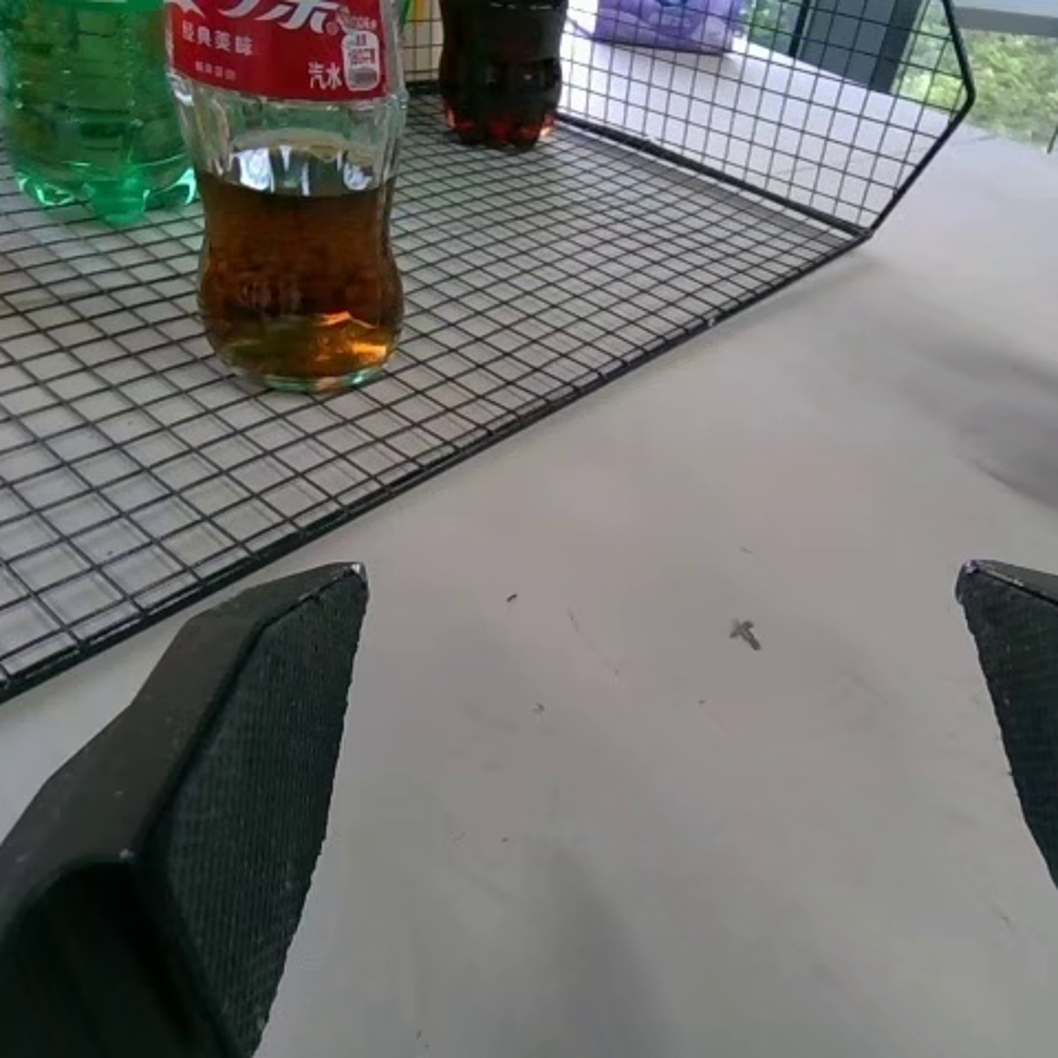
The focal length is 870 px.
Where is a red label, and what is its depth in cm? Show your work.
Pixel: (276, 49)
Endpoints: (168, 50), (384, 50)
Apparent span = 384 - 168 = 216 px
Actual span ~ 4.7 cm
Depth = focal length * actual span / apparent span = 870 * 4.7 / 216 = 18.9 cm
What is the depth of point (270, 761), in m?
0.073
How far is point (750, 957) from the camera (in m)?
0.133
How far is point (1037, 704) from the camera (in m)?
0.086
